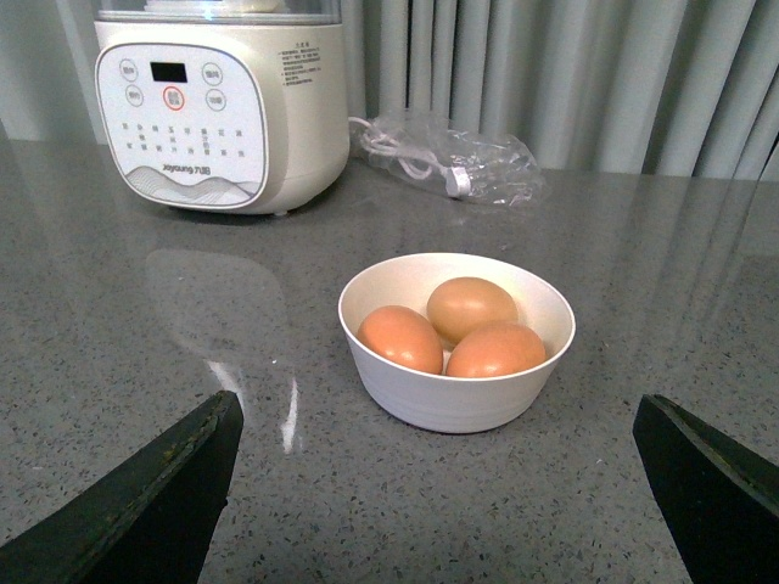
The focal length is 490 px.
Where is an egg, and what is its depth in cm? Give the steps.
Position in the image: (393, 331)
Edge pixels: (366, 316), (442, 357)
Size in pixels = √((442 - 366)² + (357 - 316)²) = 86 px
True size ≈ 4.6 cm
Distance = focal length × true size / size in pixels = 490 × 4.6 / 86 = 26.2 cm
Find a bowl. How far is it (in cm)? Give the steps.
Position in the image: (433, 402)
Edge pixels: (348, 343), (570, 343)
Size in pixels = 570 - 348 = 222 px
True size ≈ 10.6 cm
Distance = focal length × true size / size in pixels = 490 × 10.6 / 222 = 23.4 cm
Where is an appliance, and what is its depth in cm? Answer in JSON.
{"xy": [223, 91], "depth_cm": 37.7}
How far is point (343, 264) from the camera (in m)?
0.39
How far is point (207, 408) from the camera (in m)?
0.09
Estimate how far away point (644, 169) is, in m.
0.66
